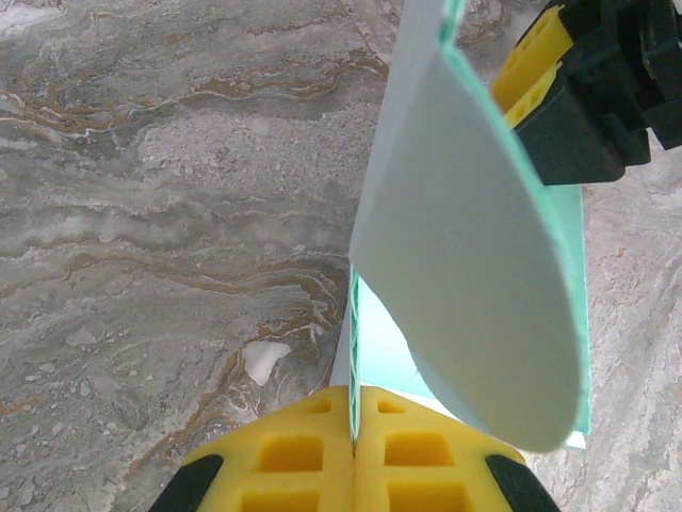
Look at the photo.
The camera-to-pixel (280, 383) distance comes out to 7 inches.
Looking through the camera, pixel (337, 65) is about 11 inches away.
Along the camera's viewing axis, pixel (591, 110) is 7 inches out.
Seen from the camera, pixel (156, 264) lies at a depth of 8 inches.
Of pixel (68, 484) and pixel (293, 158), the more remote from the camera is pixel (293, 158).
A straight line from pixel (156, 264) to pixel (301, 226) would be 3 inches long.
